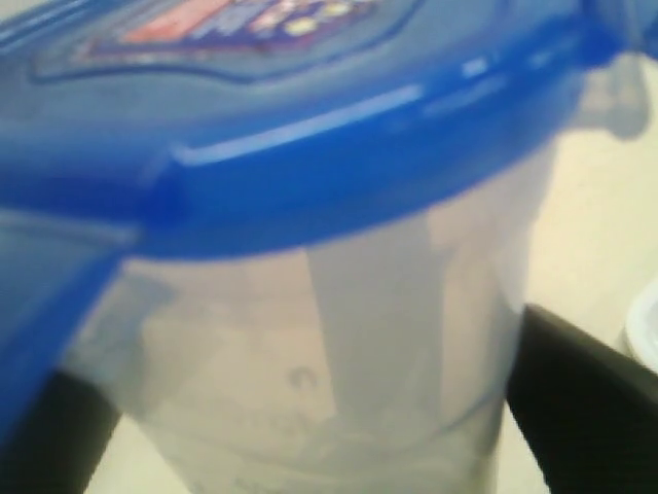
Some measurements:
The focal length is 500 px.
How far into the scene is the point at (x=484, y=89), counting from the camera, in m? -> 0.373
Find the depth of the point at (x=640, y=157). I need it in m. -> 0.300
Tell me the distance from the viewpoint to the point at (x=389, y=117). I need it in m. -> 0.344
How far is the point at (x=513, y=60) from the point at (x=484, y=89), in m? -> 0.043
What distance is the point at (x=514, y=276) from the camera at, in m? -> 0.246
